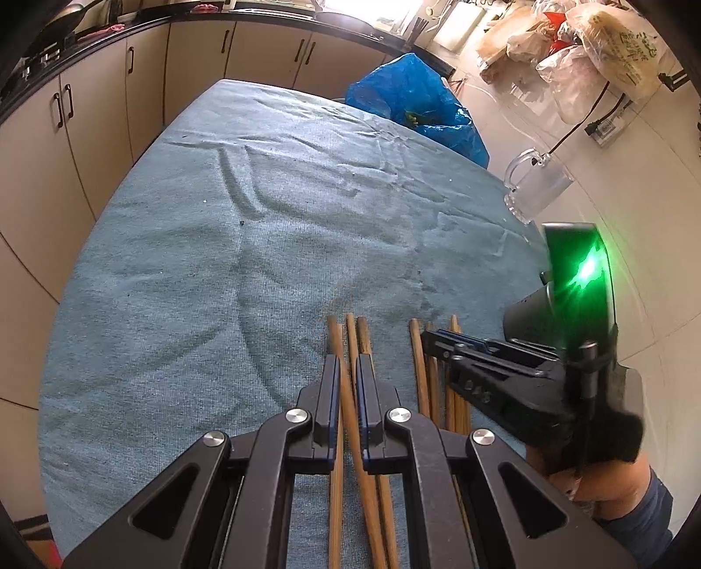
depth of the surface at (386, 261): 0.25 metres
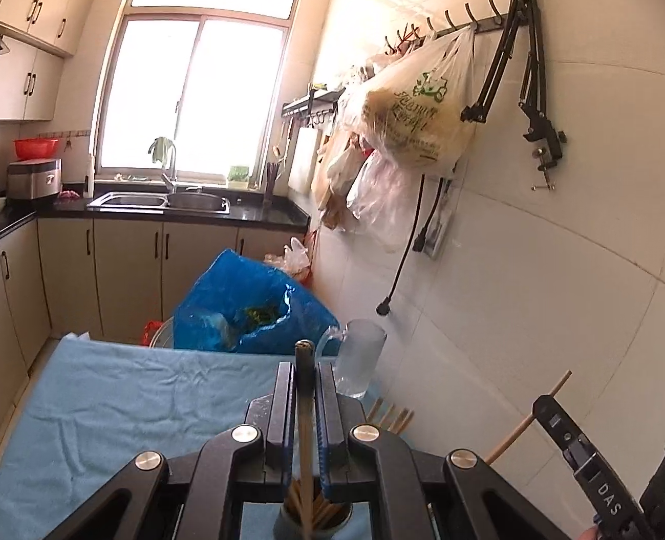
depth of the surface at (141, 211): 1.26 metres
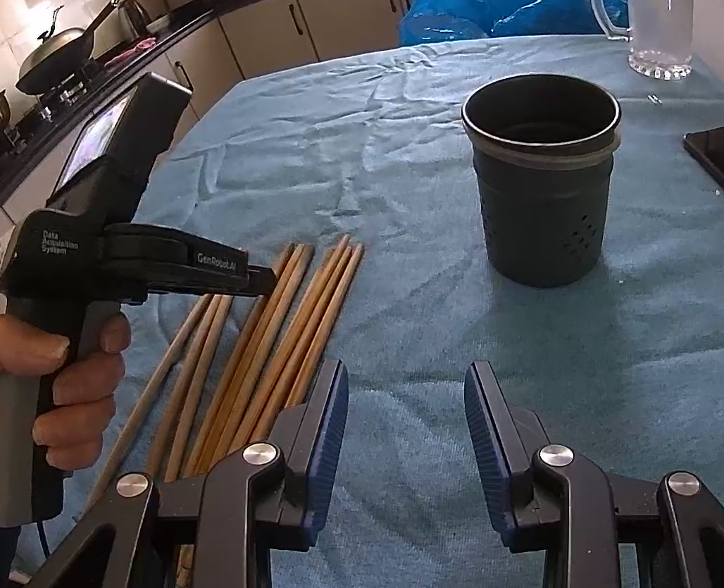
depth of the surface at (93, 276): 0.15 metres
